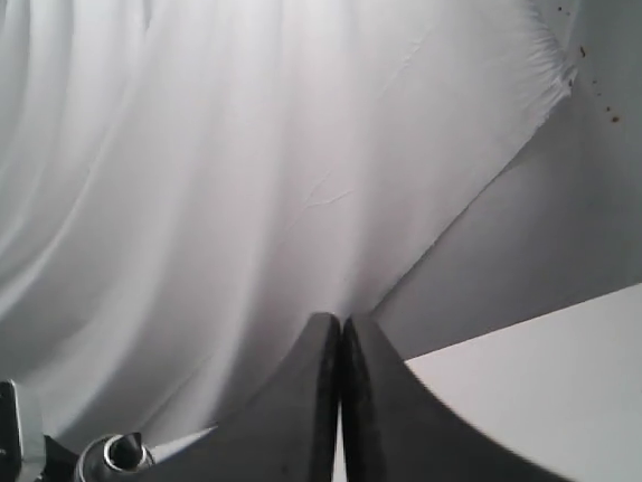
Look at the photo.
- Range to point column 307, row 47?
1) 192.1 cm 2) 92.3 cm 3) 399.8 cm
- 2) 92.3 cm
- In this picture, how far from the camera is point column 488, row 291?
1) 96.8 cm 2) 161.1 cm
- 1) 96.8 cm
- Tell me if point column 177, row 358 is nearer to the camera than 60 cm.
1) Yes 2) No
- 2) No
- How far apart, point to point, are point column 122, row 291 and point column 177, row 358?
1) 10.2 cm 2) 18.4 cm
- 2) 18.4 cm
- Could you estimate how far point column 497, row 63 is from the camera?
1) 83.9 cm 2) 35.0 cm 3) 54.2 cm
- 1) 83.9 cm
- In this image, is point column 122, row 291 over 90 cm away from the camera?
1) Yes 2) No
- 1) Yes
